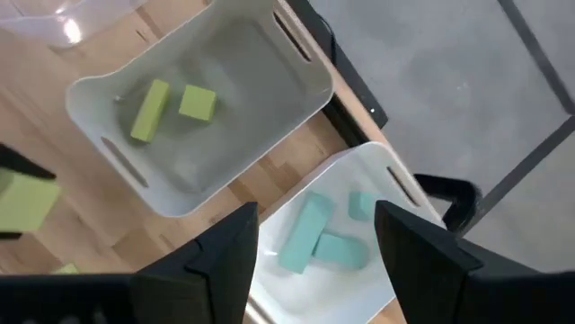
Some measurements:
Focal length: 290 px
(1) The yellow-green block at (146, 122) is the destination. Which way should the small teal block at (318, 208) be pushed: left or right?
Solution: left
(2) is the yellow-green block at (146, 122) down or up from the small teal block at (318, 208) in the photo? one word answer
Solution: up
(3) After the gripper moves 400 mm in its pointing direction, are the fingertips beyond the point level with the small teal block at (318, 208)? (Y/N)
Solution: Y
